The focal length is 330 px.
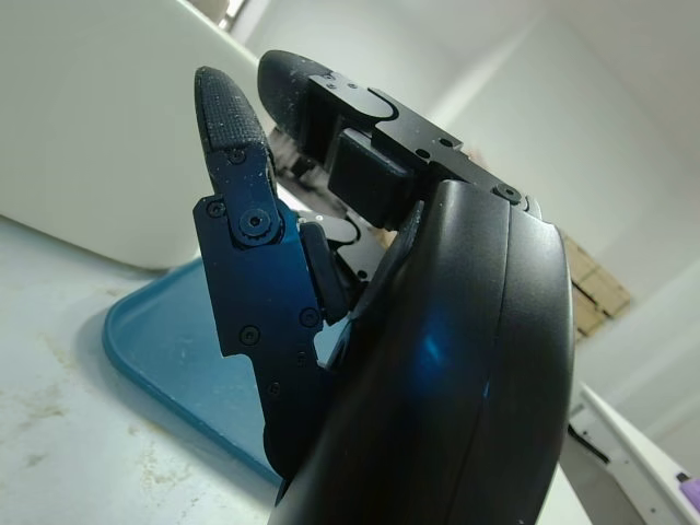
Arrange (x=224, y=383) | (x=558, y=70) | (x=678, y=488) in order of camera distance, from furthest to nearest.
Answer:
(x=558, y=70) > (x=678, y=488) > (x=224, y=383)

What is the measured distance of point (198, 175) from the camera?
22.3 centimetres

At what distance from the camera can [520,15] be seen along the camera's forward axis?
2882mm

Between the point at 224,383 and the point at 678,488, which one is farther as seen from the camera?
the point at 678,488

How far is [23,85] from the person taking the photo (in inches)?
6.72

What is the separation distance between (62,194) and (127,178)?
39 millimetres

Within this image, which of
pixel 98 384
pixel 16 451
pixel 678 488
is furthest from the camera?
pixel 678 488

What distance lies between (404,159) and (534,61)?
3.678m

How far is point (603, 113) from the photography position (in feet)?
9.209

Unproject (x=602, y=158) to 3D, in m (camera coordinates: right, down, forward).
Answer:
(2.319, -0.869, 2.859)

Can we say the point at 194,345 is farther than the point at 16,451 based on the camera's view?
Yes

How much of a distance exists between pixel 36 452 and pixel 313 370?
151 mm

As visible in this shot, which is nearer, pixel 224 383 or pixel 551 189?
pixel 224 383

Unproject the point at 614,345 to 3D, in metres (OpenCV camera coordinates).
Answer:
(2.596, 0.831, 3.057)

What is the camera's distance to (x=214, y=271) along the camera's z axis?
7.2cm

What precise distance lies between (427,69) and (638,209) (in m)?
2.289

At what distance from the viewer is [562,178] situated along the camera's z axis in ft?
9.603

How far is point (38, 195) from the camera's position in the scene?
0.201 m

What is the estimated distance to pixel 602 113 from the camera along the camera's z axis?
281.1 cm

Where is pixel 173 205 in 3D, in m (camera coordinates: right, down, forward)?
(-0.116, -0.036, 0.230)

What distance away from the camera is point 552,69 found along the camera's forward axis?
111.90 inches

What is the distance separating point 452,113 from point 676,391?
3.207m

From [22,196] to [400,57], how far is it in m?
3.605
